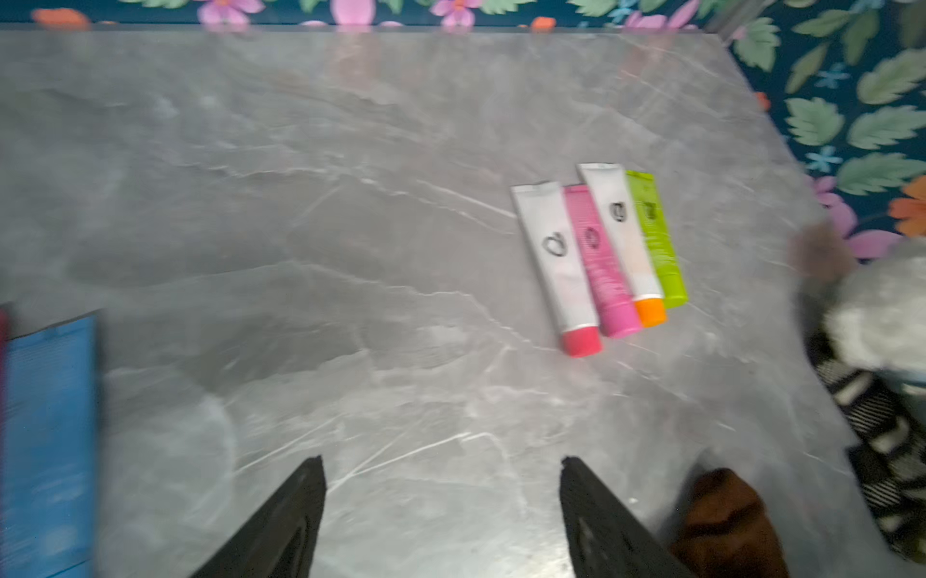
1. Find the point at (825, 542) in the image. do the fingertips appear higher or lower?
Higher.
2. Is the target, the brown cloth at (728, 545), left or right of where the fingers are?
Right.
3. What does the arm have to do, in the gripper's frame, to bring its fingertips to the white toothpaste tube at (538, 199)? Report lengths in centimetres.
Right by 9 centimetres; up by 2 centimetres; forward by 26 centimetres.
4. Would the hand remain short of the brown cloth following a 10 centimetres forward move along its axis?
No.
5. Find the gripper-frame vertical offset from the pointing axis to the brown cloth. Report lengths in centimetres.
Down by 18 centimetres.
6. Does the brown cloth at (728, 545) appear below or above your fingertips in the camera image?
Below.
